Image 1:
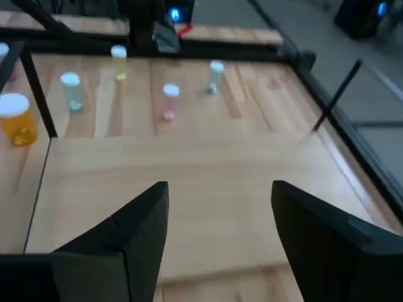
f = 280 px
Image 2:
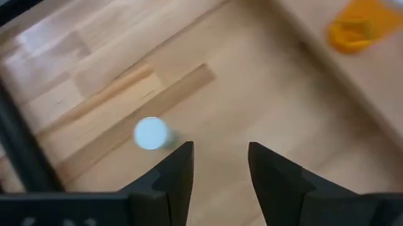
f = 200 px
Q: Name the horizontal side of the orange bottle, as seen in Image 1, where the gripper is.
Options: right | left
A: right
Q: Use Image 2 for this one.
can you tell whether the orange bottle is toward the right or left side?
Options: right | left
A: right
